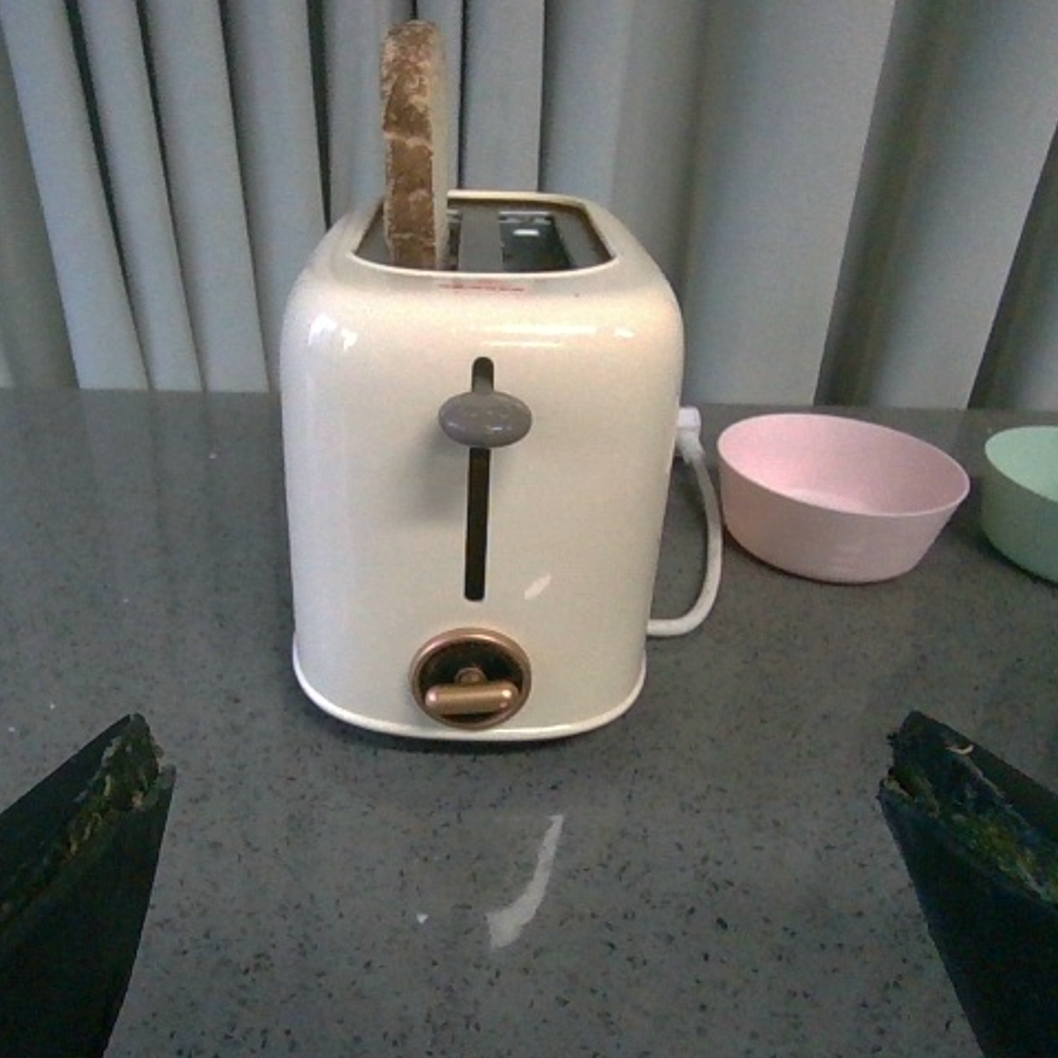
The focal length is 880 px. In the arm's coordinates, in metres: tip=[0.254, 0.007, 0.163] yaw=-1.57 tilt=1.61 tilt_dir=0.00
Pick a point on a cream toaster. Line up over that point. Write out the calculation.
Cream toaster: at (481, 497)
Spot straight below the gripper: below the image
Error right in the image: about 0.008 m
Error up in the image: about 0.152 m
Image right, in the arm's axes = (cos(yaw), sin(yaw)) = (cos(-1.57), sin(-1.57)) = (0.001, -1.000)
Image up, in the arm's axes = (-sin(yaw), cos(yaw)) = (1.000, 0.001)
Move = error right * image right + error up * image up = 0.008 * (0.001, -1.000) + 0.152 * (1.000, 0.001) = (0.152, -0.008) m
Target = tip + move = (0.254, 0.007) + (0.152, -0.008) = (0.406, -0.001) m
Length of the move = sqrt(0.152^2 + (-0.008)^2) = 0.152 m
Lined up already (within 0.02 m)? 0.152 >= 0.02, so no
